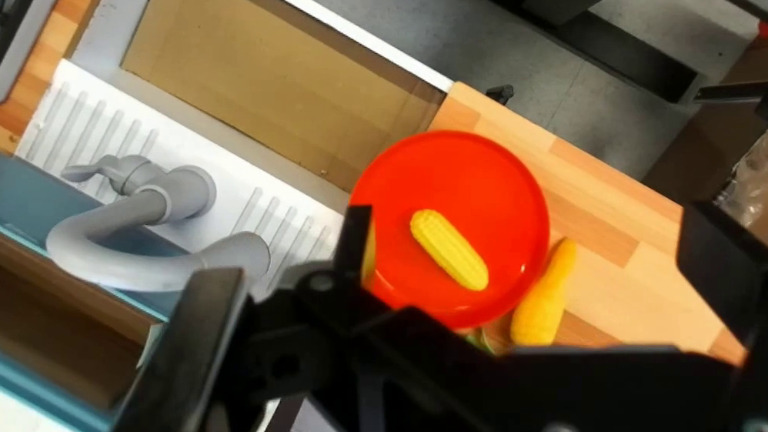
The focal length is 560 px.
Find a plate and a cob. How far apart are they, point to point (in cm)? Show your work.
Plate: at (434, 167), depth ≈ 52.2 cm
Cob: at (450, 251), depth ≈ 51.4 cm
Difference across the image ≈ 7.8 cm
Depth difference = 52.2 − 51.4 = 0.8 cm
Straight-line distance = √(difference across the image² + depth difference²) = √(7.8² + 0.8²) = 7.8 cm
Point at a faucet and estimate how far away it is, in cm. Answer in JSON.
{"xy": [127, 272], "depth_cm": 36.3}
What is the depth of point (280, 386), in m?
0.101
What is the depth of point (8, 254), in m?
0.500
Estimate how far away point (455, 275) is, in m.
0.522
